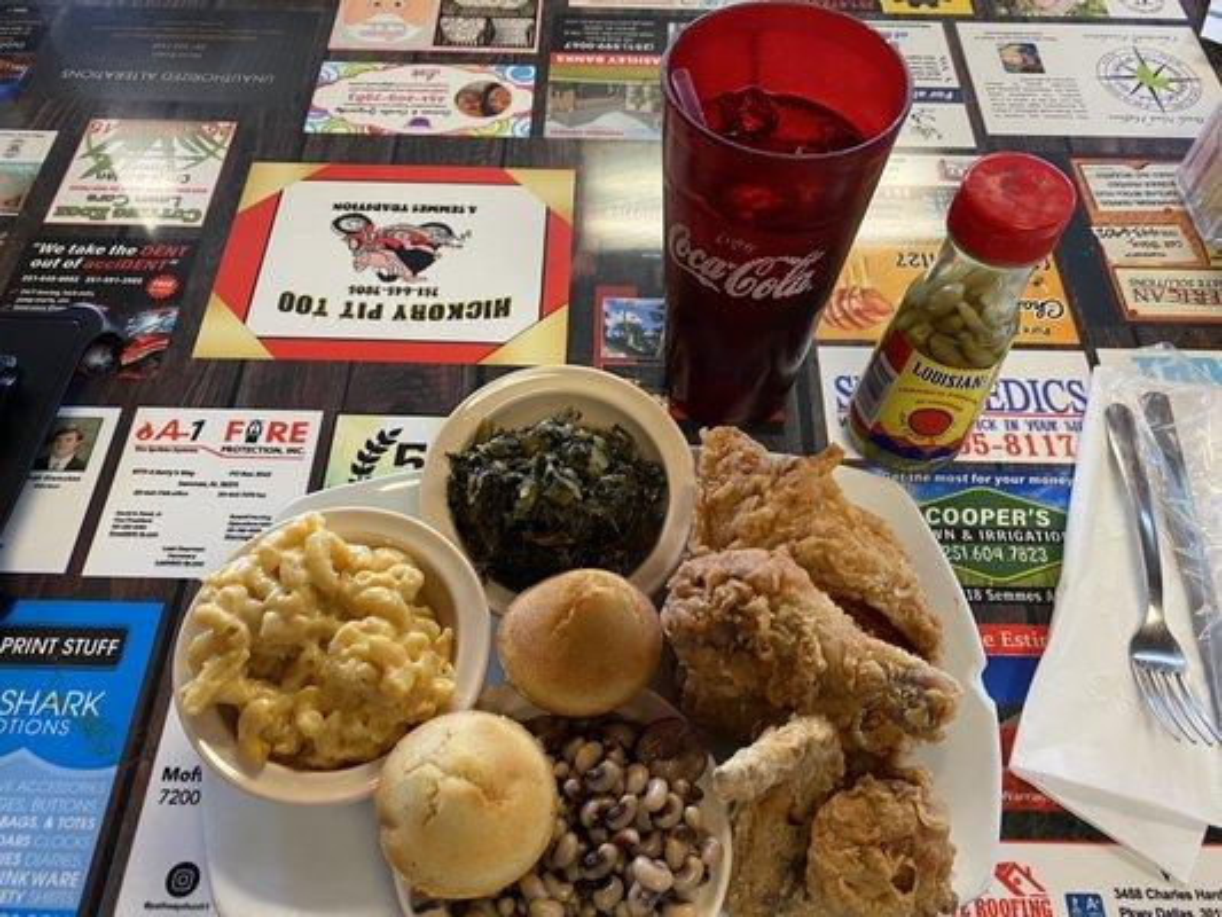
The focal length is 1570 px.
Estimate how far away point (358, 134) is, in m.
0.790
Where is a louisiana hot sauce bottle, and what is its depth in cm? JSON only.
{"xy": [959, 315], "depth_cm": 60.5}
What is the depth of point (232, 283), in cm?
73.2
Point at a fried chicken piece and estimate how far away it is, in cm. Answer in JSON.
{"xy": [794, 656], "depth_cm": 53.7}
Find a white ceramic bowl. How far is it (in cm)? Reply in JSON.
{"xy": [439, 594], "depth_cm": 58.7}
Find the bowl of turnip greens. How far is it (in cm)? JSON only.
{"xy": [560, 480], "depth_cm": 59.9}
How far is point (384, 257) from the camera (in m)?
0.741
